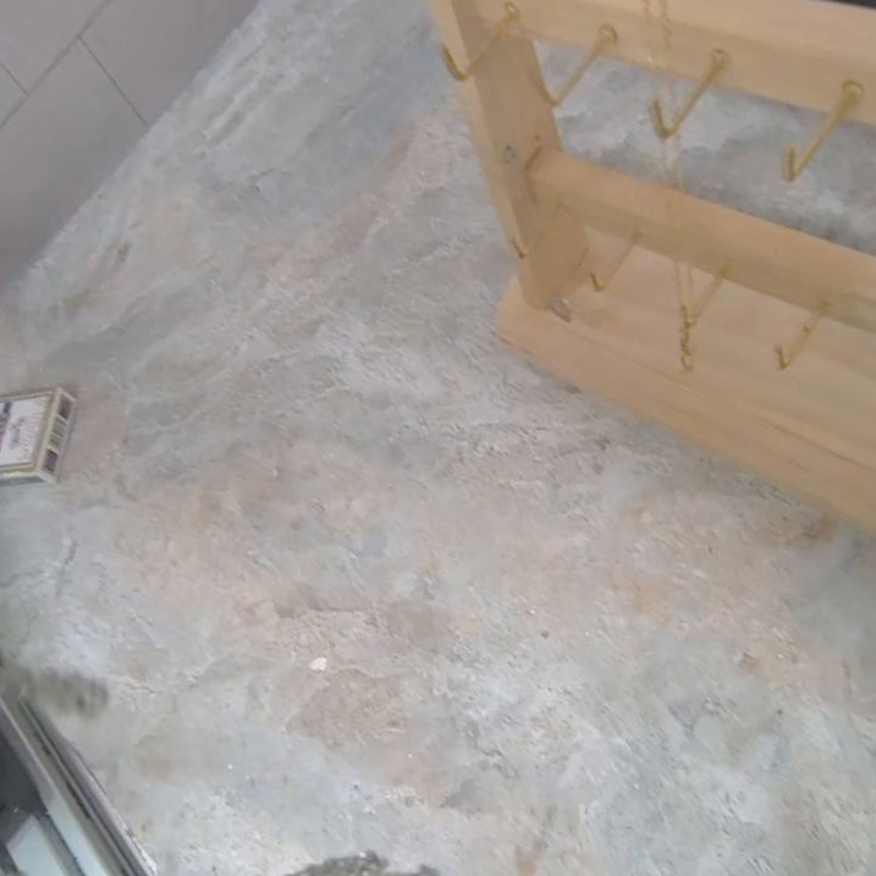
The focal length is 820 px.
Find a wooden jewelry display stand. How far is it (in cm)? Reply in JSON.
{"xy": [788, 53], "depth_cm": 23.4}
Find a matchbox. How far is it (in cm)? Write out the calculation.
Position in the image: (10, 436)
Edges: (4, 395), (11, 483)
Size in pixels = √((11 − 4)² + (483 − 395)²) = 88 px
Real size ≈ 6.3 cm
Distance from the camera = focal length × real size ÷ size in pixels = 820 × 6.3 ÷ 88 = 58.7 cm
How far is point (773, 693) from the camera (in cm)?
34.2
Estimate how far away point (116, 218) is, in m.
0.63
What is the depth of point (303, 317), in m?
0.52
